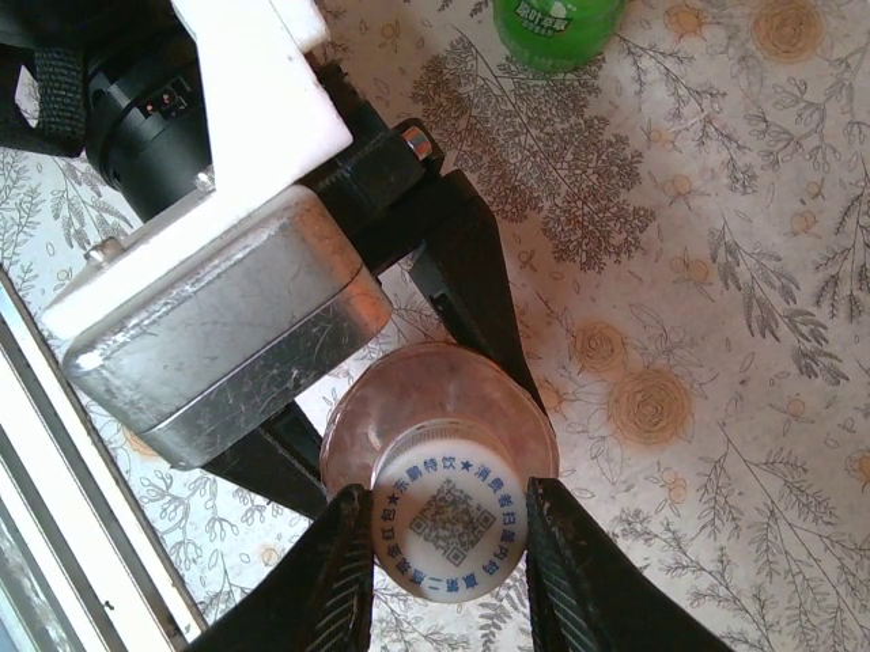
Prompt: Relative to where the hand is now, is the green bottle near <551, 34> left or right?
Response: Right

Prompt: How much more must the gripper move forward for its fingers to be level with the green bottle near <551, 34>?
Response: 0.218 meters

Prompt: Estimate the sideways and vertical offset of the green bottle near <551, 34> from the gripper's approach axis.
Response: Right: 0.052 meters, then up: 0.085 meters

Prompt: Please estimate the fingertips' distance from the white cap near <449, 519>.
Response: 0.008 meters

